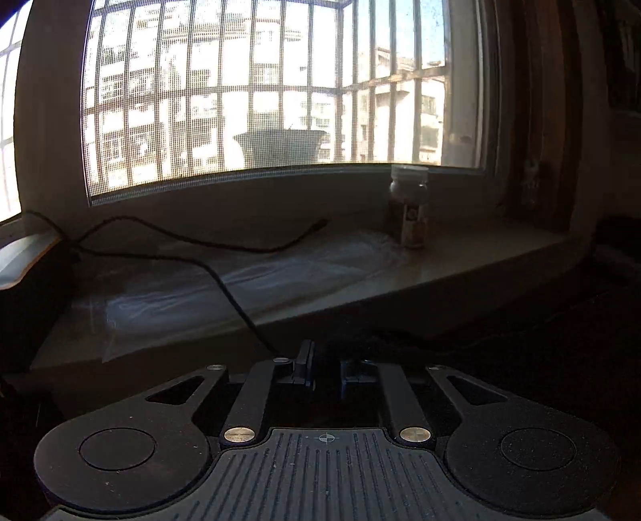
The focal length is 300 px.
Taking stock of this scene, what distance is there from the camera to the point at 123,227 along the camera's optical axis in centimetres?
23.3

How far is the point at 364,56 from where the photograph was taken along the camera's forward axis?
0.993 ft

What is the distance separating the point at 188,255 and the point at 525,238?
1.455ft

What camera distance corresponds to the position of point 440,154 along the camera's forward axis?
413 mm

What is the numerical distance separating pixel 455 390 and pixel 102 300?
0.242 meters

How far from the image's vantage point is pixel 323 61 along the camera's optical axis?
0.285 meters

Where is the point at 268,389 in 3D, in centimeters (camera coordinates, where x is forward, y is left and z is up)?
(8.0, 1.7, -3.3)

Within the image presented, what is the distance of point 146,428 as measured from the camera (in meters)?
0.055

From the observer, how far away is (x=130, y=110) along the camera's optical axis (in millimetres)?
210

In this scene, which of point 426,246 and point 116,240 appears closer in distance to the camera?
point 116,240

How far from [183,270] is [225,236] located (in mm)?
63

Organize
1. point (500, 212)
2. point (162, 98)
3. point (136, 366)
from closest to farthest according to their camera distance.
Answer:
point (136, 366)
point (162, 98)
point (500, 212)

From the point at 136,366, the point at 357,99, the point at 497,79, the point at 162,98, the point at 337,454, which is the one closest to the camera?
the point at 337,454

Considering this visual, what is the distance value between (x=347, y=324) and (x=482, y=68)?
0.496 meters

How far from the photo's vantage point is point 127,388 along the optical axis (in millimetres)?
155

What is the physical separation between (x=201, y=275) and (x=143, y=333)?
0.227 feet

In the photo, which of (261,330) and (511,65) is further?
(511,65)

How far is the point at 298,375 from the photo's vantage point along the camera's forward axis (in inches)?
4.04

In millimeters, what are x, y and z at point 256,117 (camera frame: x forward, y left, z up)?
(279, 75, 164)

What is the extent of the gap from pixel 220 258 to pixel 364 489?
0.743 feet

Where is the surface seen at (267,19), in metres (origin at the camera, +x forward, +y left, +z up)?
(0.233, 0.064, 0.274)

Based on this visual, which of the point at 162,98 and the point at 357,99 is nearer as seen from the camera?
the point at 162,98

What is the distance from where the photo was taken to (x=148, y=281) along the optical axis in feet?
0.689
